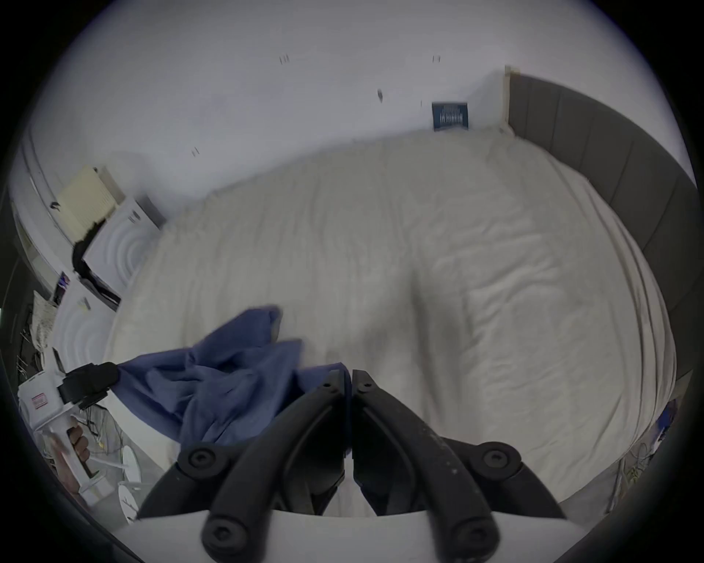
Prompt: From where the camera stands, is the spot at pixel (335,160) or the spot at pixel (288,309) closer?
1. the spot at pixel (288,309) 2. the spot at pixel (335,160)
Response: 1.

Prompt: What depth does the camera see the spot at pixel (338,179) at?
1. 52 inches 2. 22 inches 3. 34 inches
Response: 2.

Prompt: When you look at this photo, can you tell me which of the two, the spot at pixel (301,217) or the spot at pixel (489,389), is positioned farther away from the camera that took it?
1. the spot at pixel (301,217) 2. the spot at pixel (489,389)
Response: 1.

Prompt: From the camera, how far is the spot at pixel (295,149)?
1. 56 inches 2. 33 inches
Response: 2.

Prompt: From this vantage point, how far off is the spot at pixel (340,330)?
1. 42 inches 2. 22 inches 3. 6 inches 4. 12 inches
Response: 4.

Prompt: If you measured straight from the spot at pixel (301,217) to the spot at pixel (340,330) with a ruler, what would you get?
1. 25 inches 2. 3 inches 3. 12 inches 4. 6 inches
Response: 3.

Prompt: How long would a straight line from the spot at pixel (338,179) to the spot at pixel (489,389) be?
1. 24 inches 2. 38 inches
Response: 1.

